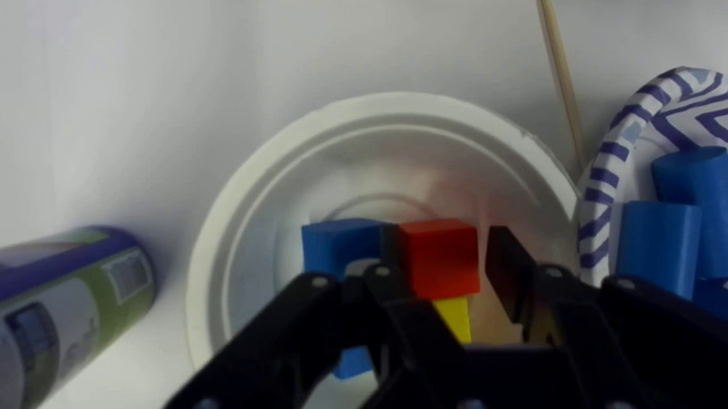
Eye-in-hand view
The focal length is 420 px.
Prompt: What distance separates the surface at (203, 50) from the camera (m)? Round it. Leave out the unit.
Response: 0.20

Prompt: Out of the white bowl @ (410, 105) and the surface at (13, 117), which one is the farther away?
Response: surface at (13, 117)

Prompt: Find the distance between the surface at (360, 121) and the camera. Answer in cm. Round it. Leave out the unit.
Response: 16

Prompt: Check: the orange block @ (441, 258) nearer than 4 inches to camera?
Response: No

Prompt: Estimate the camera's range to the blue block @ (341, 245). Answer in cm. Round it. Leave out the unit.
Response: 18

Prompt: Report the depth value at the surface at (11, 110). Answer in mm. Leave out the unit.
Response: 190

